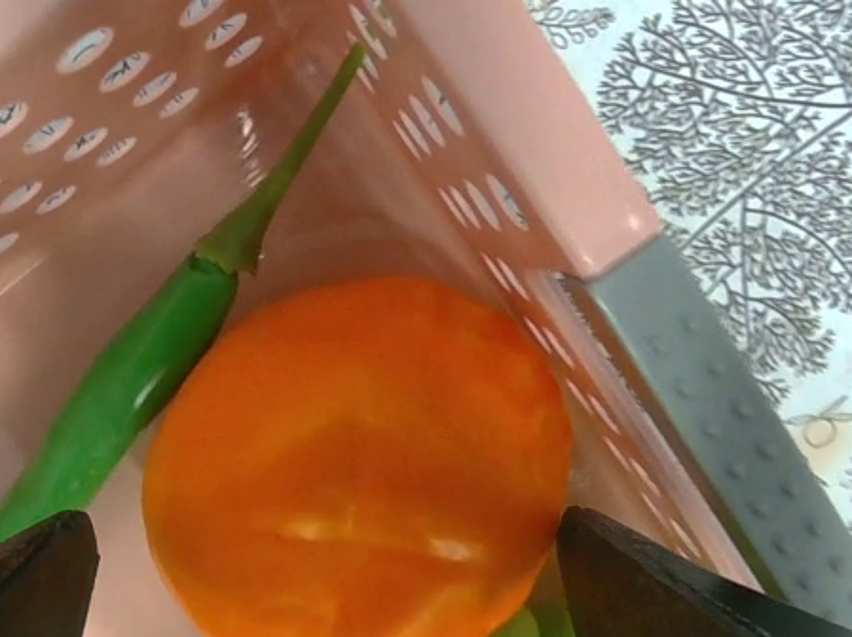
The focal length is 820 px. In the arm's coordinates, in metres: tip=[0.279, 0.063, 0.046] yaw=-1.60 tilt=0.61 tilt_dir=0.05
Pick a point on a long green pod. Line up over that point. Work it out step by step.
Long green pod: at (141, 368)
Going straight down, the gripper lands at: (326, 530)
Error right in the picture ~ -0.037 m
Error up in the picture ~ 0.028 m
Picture right, in the arm's axes = (cos(yaw), sin(yaw)) = (cos(-1.60), sin(-1.60)) = (-0.029, -1.000)
Picture up, in the arm's axes = (-sin(yaw), cos(yaw)) = (1.000, -0.029)
Move = error right * picture right + error up * picture up = -0.037 * (-0.029, -1.000) + 0.028 * (1.000, -0.029) = (0.029, 0.036) m
New position = tip + move = (0.279, 0.063) + (0.029, 0.036) = (0.308, 0.099) m
Length of the move = sqrt(0.029**2 + 0.036**2) = 0.046 m
Lined up to begin with (within 0.02 m)? 0.046 >= 0.02, so no
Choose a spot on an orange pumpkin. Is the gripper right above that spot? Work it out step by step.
Orange pumpkin: at (365, 448)
Going straight down, the gripper lands at: (326, 530)
Error right in the picture ~ 0.007 m
Error up in the picture ~ 0.019 m
Picture right, in the arm's axes = (cos(yaw), sin(yaw)) = (cos(-1.60), sin(-1.60)) = (-0.029, -1.000)
Picture up, in the arm's axes = (-sin(yaw), cos(yaw)) = (1.000, -0.029)
Move = error right * picture right + error up * picture up = 0.007 * (-0.029, -1.000) + 0.019 * (1.000, -0.029) = (0.019, -0.008) m
New position = tip + move = (0.279, 0.063) + (0.019, -0.008) = (0.298, 0.055) m
Length of the move = sqrt(0.019**2 + (-0.008)**2) = 0.021 m
Lined up (within 0.02 m)? 0.021 >= 0.02, so no
